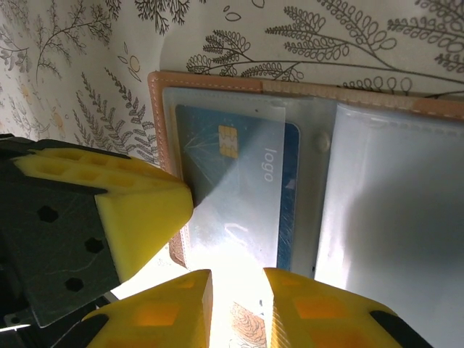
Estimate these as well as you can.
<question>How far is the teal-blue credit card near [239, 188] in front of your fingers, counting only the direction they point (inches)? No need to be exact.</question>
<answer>For the fingertips to be even with the teal-blue credit card near [239, 188], the arm must advance 1 inch.</answer>
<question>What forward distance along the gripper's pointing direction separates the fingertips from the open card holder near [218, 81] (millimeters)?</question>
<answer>The open card holder near [218, 81] lies ahead of the gripper tips, along the gripper axis, by 38 millimeters.</answer>
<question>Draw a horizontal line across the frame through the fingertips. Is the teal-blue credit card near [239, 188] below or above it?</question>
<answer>The teal-blue credit card near [239, 188] appears above the fingertips in the frame.</answer>
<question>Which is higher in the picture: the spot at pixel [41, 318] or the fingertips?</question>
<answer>The fingertips are higher in the picture.</answer>
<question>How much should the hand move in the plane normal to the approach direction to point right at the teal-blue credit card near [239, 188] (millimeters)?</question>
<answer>The in-plane displacement from the gripper axis to the teal-blue credit card near [239, 188] amounts to 1 millimeter to the right and 23 millimeters up.</answer>
